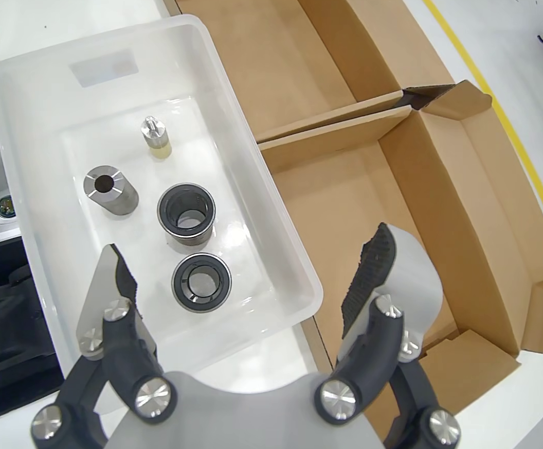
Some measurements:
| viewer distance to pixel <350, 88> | 36.7 cm. |
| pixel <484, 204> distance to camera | 36.3 cm. |
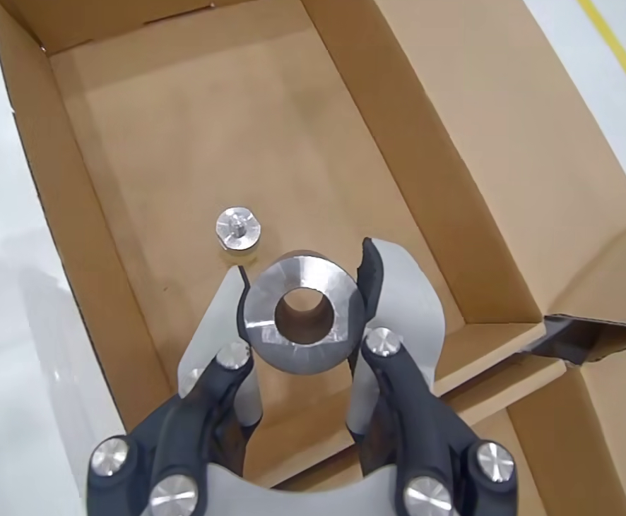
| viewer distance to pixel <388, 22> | 21.0 cm. |
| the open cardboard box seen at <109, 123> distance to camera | 24.1 cm. |
